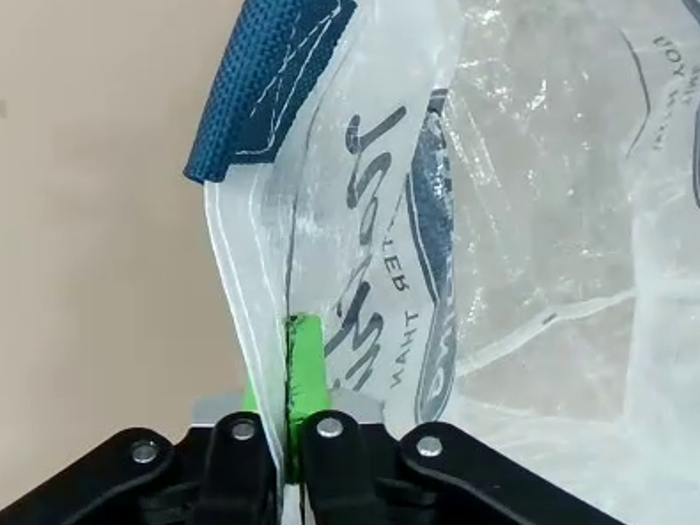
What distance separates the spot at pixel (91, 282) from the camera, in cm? 36.2cm.
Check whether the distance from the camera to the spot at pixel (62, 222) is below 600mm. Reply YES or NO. YES.
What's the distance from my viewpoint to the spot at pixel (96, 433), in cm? 37.6cm.
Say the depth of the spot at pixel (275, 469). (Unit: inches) 4.2in.
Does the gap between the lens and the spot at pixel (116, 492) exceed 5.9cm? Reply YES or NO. YES.
